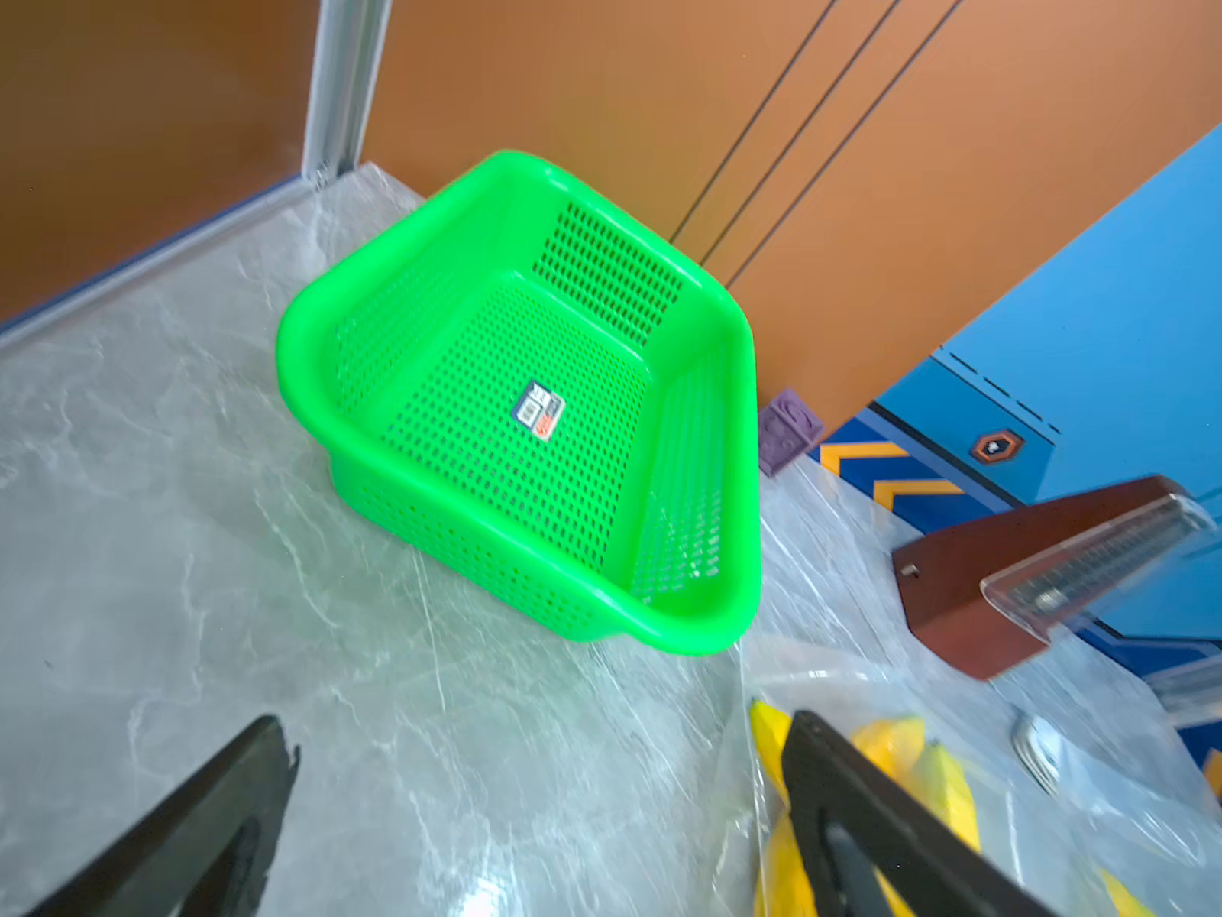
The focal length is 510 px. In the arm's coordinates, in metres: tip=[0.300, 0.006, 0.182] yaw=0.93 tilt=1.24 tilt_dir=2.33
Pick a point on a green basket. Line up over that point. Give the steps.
Green basket: at (517, 361)
Spot straight below the gripper: (350, 852)
Error right in the picture ≈ 0.060 m
Error up in the picture ≈ 0.314 m
Picture right, in the arm's axes = (cos(yaw), sin(yaw)) = (cos(0.93), sin(0.93)) = (0.598, 0.802)
Picture up, in the arm's axes = (-sin(yaw), cos(yaw)) = (-0.802, 0.598)
Move = error right × picture right + error up × picture up = 0.060 × (0.598, 0.802) + 0.314 × (-0.802, 0.598) = (-0.216, 0.236) m
New position = tip + move = (0.300, 0.006) + (-0.216, 0.236) = (0.084, 0.242) m
Length of the move = √((-0.216)² + 0.236²) = 0.320 m
Lined up to begin with (within 0.02 m)? 0.320 ≥ 0.02, so no
